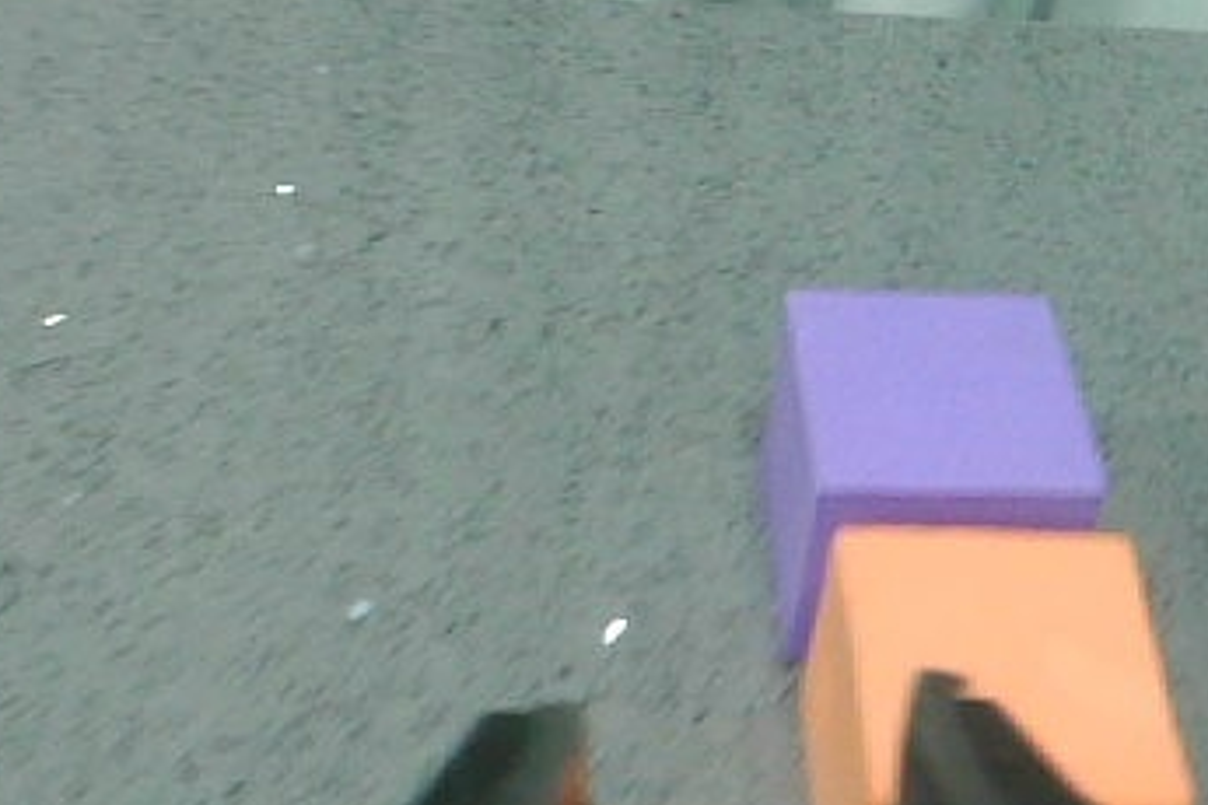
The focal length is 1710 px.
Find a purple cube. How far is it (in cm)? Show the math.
Location: (922, 407)
Endpoints: (765, 479), (1095, 439)
Size in the image = sqrt((1095 - 765)^2 + (479 - 439)^2) = 332 px
Actual size ≈ 7.7 cm
Depth = focal length * actual size / size in the image = 1710 * 7.7 / 332 = 39.7 cm
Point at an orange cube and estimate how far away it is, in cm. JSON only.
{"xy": [1031, 614], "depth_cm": 32.5}
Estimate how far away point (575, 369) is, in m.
0.445
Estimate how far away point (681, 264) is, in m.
0.478
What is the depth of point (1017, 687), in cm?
31.3
